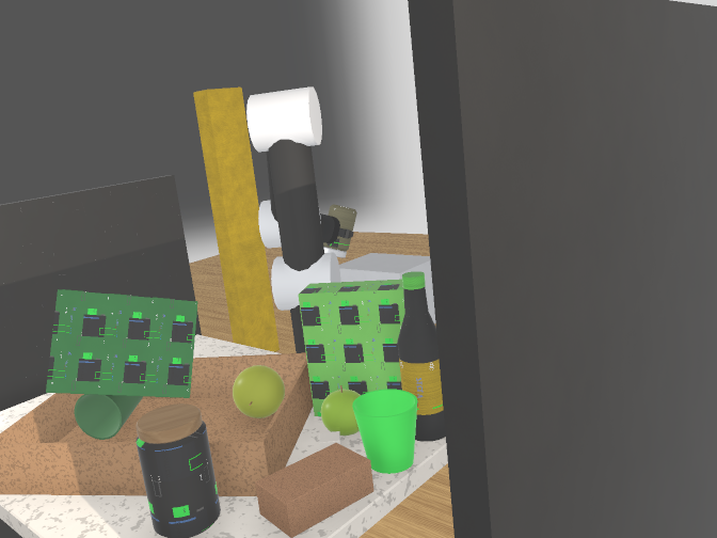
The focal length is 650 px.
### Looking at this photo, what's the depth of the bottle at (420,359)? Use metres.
0.876 m

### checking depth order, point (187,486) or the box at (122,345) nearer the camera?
point (187,486)

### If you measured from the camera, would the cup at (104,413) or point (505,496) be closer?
point (505,496)

